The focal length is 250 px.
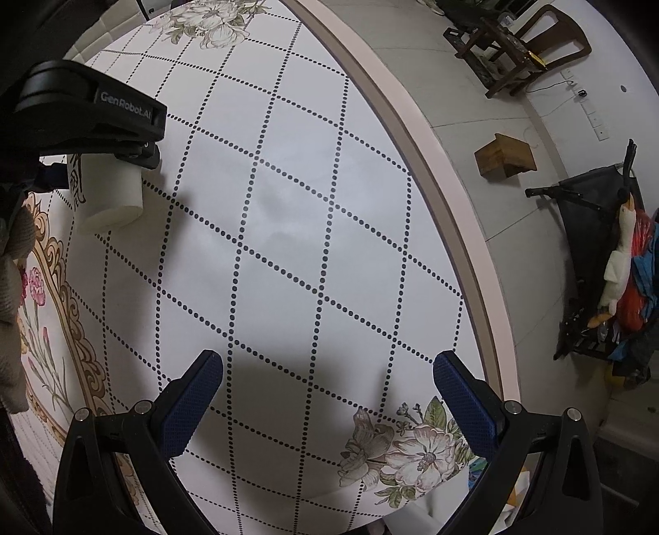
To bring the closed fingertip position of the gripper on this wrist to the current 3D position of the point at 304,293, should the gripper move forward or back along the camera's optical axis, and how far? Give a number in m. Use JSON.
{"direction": "forward", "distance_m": 0.033}

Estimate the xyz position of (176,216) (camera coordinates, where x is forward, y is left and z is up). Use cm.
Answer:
(14.8, 10.4, 4.3)

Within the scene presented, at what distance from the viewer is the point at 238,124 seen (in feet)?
0.502

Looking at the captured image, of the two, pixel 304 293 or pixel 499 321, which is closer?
pixel 304 293

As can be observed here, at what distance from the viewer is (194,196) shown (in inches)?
5.90

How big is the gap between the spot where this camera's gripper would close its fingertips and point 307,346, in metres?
0.037

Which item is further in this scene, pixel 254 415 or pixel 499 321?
pixel 499 321

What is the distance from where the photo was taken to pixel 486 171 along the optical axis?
3.164ft

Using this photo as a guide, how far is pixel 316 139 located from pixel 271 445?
230 millimetres

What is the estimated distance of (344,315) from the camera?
6.52 inches

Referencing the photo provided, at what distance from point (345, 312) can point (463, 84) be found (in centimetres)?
168.7

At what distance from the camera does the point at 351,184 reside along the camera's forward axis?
0.165m

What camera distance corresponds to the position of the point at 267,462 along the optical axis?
0.159 m

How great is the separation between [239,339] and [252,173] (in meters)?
0.112

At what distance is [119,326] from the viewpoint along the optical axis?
5.57 inches

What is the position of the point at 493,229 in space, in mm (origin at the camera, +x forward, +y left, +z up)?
(1017, -807, 242)

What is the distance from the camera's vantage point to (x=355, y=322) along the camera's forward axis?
6.57 inches

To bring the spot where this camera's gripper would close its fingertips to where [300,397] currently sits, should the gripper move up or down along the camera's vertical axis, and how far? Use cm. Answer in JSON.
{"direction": "down", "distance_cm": 4.6}

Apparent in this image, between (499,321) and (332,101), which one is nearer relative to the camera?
(332,101)

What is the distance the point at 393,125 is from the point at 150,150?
177mm

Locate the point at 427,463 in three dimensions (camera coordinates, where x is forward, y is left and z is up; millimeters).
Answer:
(182, -97, -179)

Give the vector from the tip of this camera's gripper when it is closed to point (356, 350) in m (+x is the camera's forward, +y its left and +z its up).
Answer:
(0.038, -0.019, -0.013)

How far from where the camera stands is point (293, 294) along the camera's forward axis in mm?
161

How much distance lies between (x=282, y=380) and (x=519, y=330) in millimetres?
1401

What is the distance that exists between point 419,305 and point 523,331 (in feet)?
4.472
